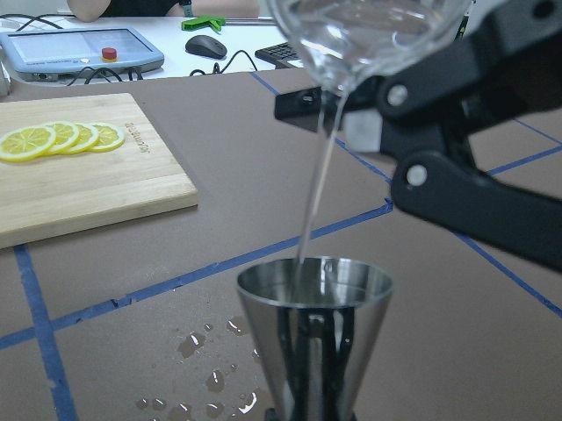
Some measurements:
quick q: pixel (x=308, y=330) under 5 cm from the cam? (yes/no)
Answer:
No.
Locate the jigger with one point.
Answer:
(x=313, y=330)
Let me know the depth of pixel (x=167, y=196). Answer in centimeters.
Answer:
39.4
